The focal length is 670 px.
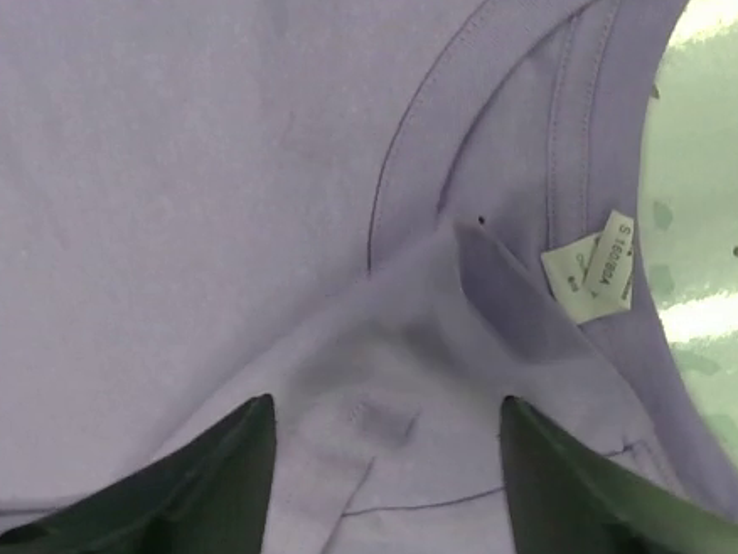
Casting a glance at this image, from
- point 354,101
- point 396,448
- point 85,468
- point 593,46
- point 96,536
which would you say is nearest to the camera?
point 96,536

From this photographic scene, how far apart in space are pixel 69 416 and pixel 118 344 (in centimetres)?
4.3

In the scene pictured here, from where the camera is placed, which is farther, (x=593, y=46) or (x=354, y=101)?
(x=354, y=101)

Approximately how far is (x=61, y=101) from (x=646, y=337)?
208 millimetres

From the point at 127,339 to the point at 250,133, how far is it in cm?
9.3

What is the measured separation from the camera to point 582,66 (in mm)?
188

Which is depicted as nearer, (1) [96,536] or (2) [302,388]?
(1) [96,536]

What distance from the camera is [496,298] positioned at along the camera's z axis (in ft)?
0.690

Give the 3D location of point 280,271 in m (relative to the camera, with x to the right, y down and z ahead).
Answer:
(-0.030, -0.001, 0.228)

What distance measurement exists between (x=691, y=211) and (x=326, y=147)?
111 mm

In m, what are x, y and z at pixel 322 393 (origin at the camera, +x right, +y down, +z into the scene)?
(-0.016, 0.042, 0.235)

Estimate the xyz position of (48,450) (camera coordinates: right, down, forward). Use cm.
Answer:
(-13.4, 7.3, 27.6)

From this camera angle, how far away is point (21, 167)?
24.5 centimetres

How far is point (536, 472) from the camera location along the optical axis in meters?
0.109

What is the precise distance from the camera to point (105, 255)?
0.802 ft

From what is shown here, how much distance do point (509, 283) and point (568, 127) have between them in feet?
0.163

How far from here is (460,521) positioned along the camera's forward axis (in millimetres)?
233

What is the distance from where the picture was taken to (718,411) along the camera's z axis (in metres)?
0.200

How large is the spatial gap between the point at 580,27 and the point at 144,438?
212 millimetres

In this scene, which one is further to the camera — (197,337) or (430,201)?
(197,337)

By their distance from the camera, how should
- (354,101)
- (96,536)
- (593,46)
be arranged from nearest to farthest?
(96,536), (593,46), (354,101)

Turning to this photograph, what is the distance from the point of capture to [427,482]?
0.764ft

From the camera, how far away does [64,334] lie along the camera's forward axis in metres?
0.258
